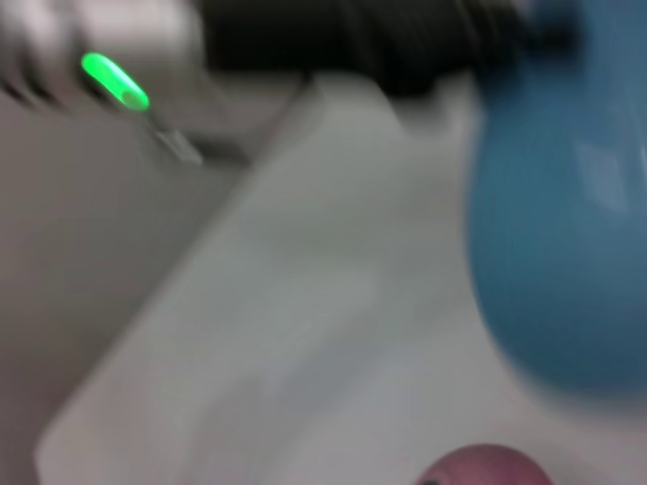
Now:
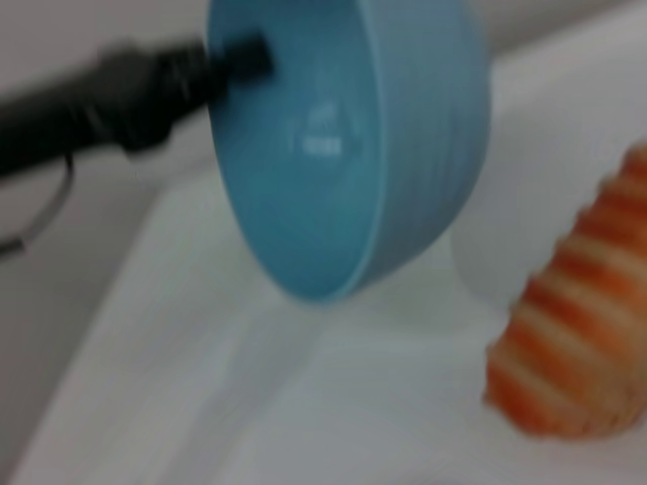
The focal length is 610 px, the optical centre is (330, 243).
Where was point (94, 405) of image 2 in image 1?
[246, 290]
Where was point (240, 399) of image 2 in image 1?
[400, 343]
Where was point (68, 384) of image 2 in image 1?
[222, 260]
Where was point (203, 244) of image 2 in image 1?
[390, 176]
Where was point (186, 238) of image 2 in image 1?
[371, 165]
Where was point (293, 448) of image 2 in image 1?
[451, 413]
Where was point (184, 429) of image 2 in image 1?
[335, 348]
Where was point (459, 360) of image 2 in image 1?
out of view
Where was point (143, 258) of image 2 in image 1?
[320, 168]
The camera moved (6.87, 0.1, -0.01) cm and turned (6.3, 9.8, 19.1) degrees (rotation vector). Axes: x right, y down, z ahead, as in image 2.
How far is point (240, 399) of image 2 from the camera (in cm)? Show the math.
In image 1: (400, 343)
Lens distortion: small
Corrected for the turn = (400, 343) rotated by (-6.3, -9.8, -19.1) degrees = (338, 399)
Disparity in x = 338 - 240 = 98 px
Pixels from centre = 338 - 330 = 8 px
Depth = (focal length × move right - pixels from centre × move ahead) / disparity = (610 × 6.87 - 8 × (-0.01)) / 98 = (4190.7 - (-0.08)) / 98 = 4190.78 / 98 = 42.8 cm
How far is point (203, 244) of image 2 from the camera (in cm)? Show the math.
In image 1: (390, 176)
Lens distortion: small
Corrected for the turn = (390, 176) rotated by (-6.3, -9.8, -19.1) degrees = (273, 244)
Disparity in x = 273 - 203 = 70 px
Pixels from centre = 273 - 330 = -57 px
Depth = (focal length × move right - pixels from centre × move ahead) / disparity = (610 × 6.87 - (-57) × (-0.01)) / 70 = (4190.7 - 0.57) / 70 = 4190.13 / 70 = 59.9 cm
